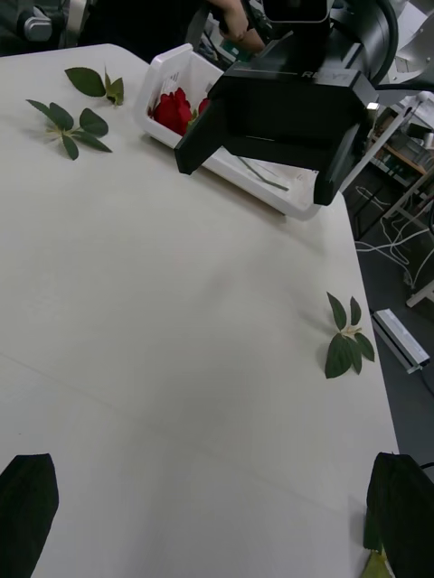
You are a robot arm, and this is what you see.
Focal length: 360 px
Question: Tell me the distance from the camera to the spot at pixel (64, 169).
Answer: About 45.0cm.

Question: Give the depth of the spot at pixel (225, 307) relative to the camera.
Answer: About 42.4cm.

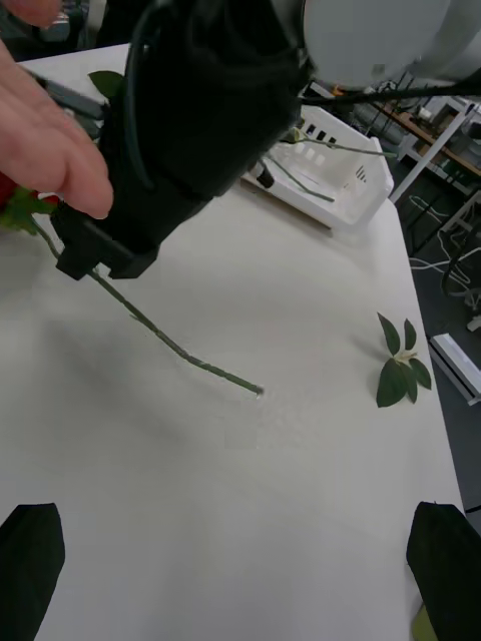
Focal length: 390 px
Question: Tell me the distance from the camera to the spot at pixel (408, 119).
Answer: About 263.7cm.

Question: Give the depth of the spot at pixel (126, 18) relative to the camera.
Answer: About 113.0cm.

